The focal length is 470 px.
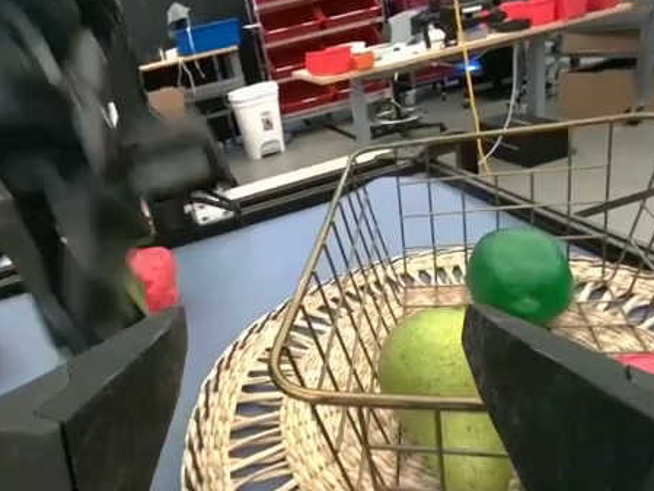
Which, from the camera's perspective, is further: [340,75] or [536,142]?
[536,142]

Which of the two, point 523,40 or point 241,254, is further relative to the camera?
point 523,40

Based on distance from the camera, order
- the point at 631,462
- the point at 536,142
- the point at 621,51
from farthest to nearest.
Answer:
the point at 621,51 > the point at 536,142 > the point at 631,462

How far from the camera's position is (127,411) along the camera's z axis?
0.237 ft

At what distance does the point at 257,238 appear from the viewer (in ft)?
1.89

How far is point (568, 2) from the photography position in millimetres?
2487

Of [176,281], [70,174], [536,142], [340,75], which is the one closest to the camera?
[70,174]

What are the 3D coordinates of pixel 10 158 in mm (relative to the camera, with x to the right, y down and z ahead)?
(-142, -39, 198)

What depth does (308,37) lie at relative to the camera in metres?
3.77

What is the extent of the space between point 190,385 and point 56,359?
0.16 meters

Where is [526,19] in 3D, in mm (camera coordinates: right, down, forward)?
(1028, -1175, 2551)

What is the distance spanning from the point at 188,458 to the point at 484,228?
36.5cm

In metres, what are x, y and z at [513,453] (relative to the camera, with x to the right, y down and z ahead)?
(0.034, 0.039, 0.092)

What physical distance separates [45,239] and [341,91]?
3856 mm

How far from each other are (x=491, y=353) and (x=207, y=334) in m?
0.35

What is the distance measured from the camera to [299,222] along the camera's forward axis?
1.946 feet

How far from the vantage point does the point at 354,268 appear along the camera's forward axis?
1.542 feet

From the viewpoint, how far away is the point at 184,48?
11.422ft

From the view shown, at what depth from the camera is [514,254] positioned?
1.104ft

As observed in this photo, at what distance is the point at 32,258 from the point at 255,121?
345.9 centimetres

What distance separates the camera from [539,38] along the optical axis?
288.0 cm

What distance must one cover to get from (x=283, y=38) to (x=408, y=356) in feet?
12.74

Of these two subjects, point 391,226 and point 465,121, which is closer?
point 391,226
